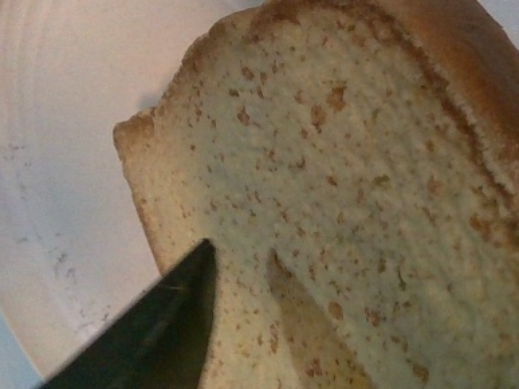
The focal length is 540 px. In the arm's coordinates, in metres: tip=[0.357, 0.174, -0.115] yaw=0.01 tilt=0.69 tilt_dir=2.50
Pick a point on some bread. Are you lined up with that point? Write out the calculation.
Bread: pixel (392, 215)
Where the gripper would land, going straight down: (380, 261)
Error right in the picture ≈ 0.012 m
Error up in the picture ≈ 0.015 m
Picture right, in the arm's axes = (cos(yaw), sin(yaw)) = (cos(0.01), sin(0.01)) = (1.000, 0.010)
Picture up, in the arm's axes = (-sin(yaw), cos(yaw)) = (-0.010, 1.000)
Move = error right × picture right + error up × picture up = 0.012 × (1.000, 0.010) + 0.015 × (-0.010, 1.000) = (0.012, 0.015) m
Goal = tip + move = (0.357, 0.174) + (0.012, 0.015) = (0.369, 0.189) m
Length of the move = √(0.012² + 0.015²) = 0.019 m
Lined up (within 0.02 m)? 0.019 < 0.02, so yes
